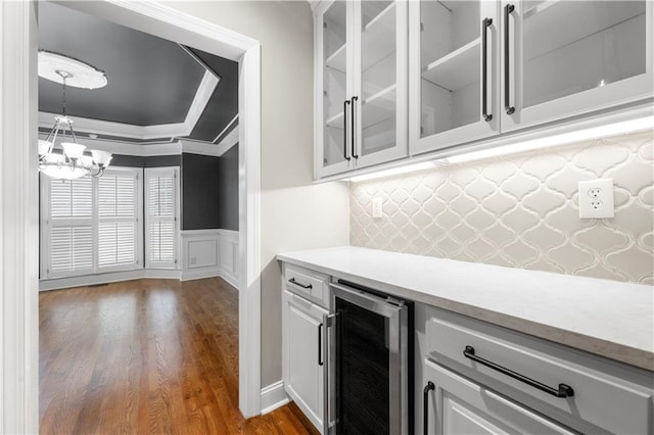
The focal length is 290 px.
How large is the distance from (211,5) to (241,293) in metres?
1.62

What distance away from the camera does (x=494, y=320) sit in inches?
27.8

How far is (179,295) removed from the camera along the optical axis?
14.1 feet

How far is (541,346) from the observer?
2.11 feet

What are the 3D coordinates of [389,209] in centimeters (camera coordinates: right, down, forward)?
(39, -5, 177)

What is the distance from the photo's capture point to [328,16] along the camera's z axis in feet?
5.89

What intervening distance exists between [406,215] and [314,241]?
618 mm

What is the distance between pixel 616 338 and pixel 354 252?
1263 millimetres

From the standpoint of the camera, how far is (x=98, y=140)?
16.7ft

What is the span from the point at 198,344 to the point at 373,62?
8.73 feet

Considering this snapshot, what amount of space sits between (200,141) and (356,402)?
17.7 ft

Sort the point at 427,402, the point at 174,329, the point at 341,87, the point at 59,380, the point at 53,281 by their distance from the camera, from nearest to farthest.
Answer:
the point at 427,402, the point at 341,87, the point at 59,380, the point at 174,329, the point at 53,281

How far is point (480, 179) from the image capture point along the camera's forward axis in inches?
52.2

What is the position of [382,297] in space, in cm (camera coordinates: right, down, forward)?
(20, 29, 105)

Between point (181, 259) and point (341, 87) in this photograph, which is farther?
point (181, 259)

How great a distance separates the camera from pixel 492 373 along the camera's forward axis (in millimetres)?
729

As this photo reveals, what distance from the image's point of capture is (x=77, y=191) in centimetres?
491

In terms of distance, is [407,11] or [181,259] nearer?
[407,11]

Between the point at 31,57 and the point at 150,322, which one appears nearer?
the point at 31,57

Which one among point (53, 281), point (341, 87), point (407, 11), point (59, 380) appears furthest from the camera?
point (53, 281)

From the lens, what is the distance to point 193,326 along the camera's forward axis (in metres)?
3.07

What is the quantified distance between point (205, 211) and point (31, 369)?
15.7ft

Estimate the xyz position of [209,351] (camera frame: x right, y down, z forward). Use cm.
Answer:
(-101, 116, 247)
